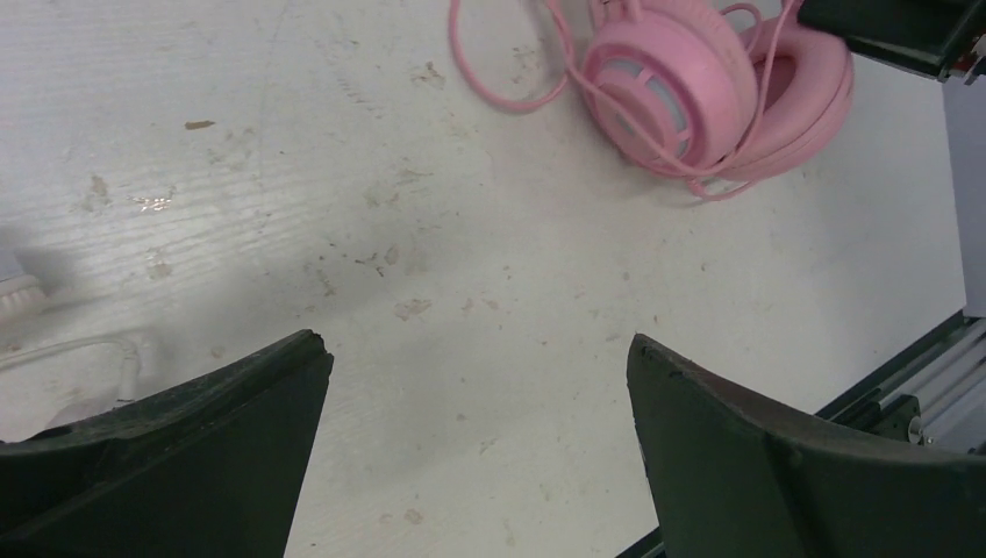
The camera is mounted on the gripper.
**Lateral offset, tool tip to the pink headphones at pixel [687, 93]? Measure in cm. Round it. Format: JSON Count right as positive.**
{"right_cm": 10}

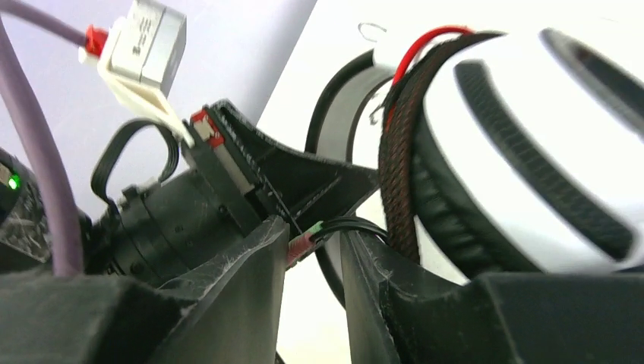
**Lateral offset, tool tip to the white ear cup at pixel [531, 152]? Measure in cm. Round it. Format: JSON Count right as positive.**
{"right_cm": 6}

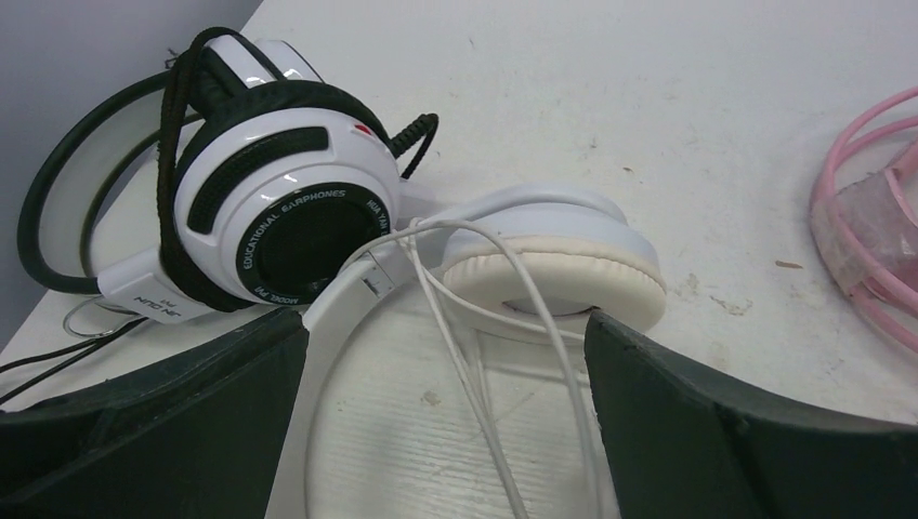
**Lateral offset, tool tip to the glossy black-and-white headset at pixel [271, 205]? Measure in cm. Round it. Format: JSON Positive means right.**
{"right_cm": -6}

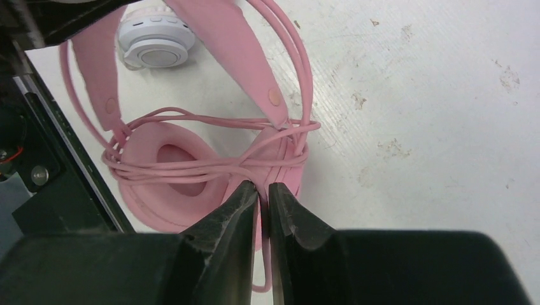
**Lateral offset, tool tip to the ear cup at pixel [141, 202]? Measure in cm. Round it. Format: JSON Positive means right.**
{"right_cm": -10}

